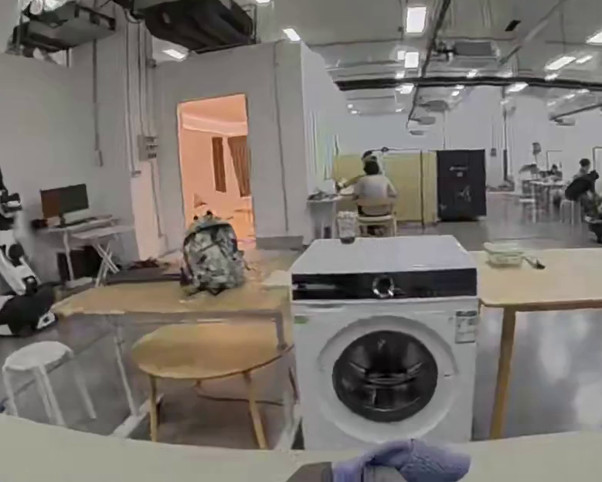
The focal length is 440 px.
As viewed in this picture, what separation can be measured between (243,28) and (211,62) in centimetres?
75.3

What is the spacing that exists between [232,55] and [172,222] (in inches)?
106.42

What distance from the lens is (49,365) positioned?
1.791 metres

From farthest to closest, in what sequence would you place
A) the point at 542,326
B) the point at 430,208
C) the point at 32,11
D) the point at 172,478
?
the point at 430,208 → the point at 32,11 → the point at 542,326 → the point at 172,478

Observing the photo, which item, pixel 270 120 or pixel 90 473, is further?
pixel 270 120

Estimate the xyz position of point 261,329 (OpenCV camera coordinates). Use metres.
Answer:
(-0.187, 0.408, 2.009)

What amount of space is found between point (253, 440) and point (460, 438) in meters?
0.941

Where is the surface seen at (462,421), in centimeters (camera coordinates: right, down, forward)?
(54.1, 60.9, 133.3)

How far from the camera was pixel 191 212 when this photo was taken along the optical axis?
690.1 cm

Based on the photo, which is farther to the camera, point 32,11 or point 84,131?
point 84,131

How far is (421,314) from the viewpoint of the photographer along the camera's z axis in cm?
128.8

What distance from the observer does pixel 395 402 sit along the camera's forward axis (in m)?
1.399

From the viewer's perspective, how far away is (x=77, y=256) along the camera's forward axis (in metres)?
5.261

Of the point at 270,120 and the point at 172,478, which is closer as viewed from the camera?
the point at 172,478

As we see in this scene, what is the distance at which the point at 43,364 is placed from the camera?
173.2cm

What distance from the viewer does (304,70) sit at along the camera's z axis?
6.282 meters

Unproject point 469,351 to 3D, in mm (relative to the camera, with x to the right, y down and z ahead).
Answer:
(529, 345, 1284)

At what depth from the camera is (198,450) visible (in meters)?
0.919

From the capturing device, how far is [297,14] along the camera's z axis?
8545mm

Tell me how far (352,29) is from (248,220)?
4702 millimetres

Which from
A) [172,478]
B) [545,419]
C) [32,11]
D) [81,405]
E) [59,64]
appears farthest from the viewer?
[59,64]

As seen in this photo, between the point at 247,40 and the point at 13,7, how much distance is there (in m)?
3.619

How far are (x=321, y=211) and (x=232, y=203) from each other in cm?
152.6
